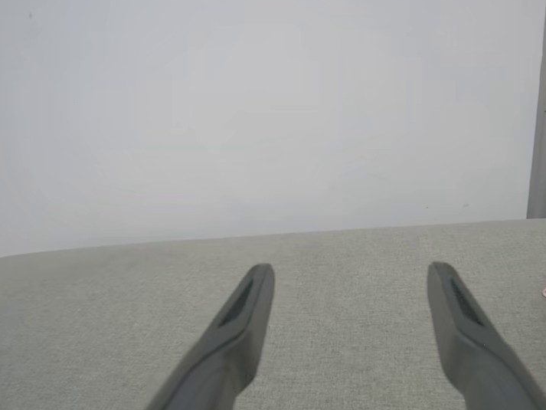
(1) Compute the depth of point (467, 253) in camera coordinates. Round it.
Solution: Approximately 38 cm.
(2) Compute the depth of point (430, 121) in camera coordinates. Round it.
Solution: Approximately 60 cm.
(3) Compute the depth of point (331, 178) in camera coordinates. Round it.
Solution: Approximately 69 cm.
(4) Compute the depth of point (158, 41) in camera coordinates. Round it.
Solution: Approximately 65 cm.
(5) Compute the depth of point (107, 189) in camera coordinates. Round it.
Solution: Approximately 79 cm.
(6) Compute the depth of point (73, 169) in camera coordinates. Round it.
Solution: Approximately 79 cm.
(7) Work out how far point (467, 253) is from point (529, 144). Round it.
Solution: Approximately 33 cm.
